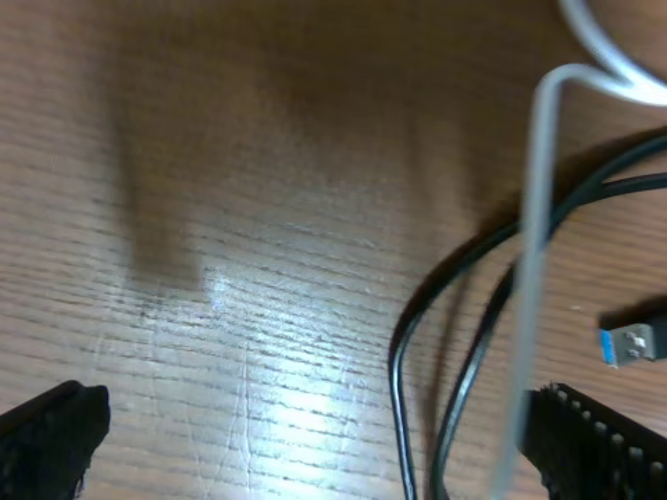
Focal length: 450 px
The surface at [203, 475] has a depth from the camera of 0.16 m.
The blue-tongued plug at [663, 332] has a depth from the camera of 0.14 m.
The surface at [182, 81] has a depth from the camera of 0.11 m.
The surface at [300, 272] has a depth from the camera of 0.13 m.
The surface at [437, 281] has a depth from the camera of 0.14 m.
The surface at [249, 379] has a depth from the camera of 0.14 m.
